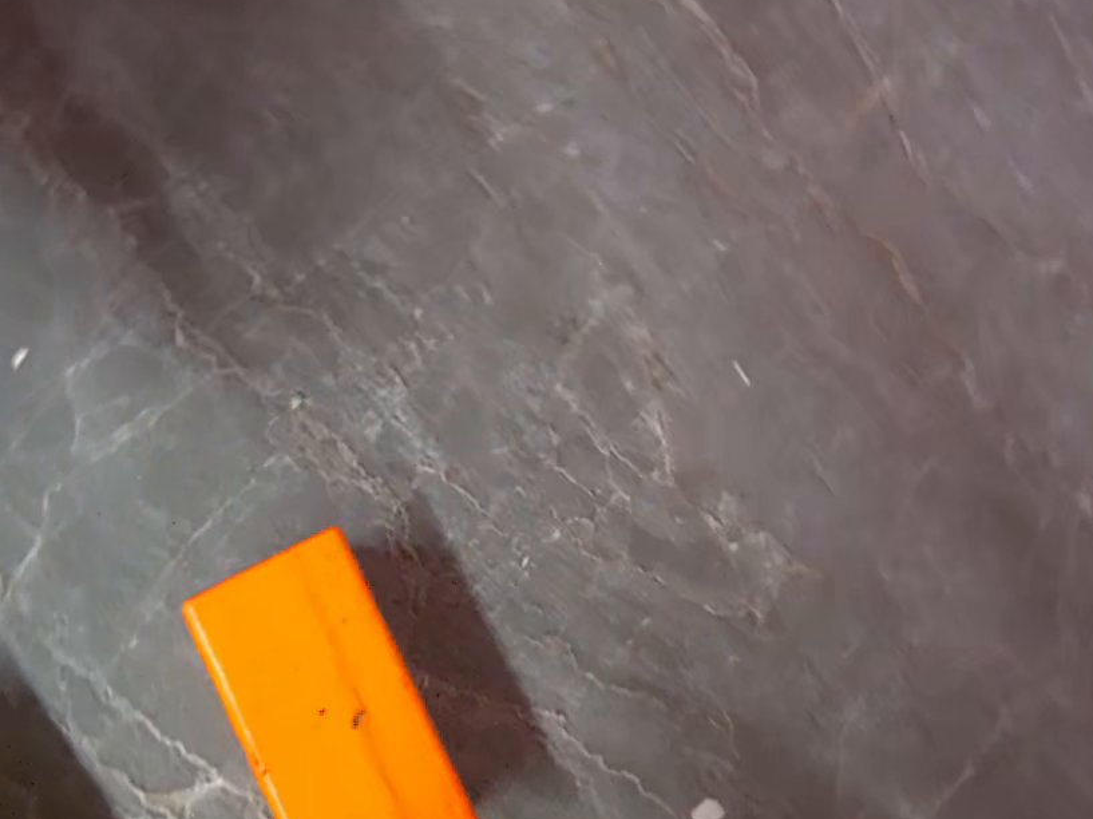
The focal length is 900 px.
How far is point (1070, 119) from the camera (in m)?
0.274
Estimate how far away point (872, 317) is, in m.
0.241
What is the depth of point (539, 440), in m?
0.209
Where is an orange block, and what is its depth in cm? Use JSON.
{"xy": [335, 734], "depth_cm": 15.6}
